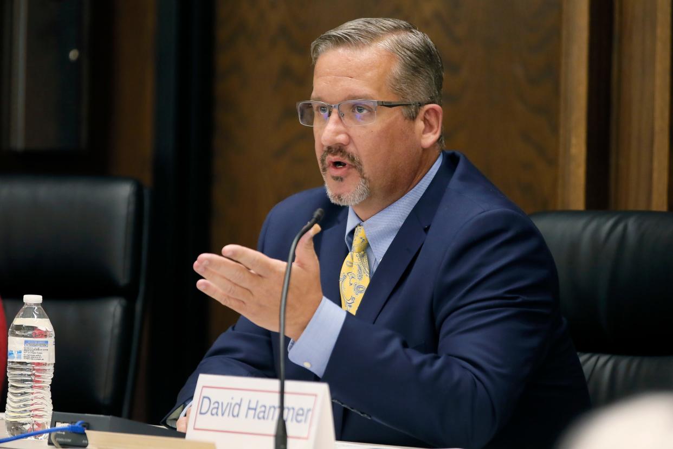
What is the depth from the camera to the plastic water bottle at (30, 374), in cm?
561.8
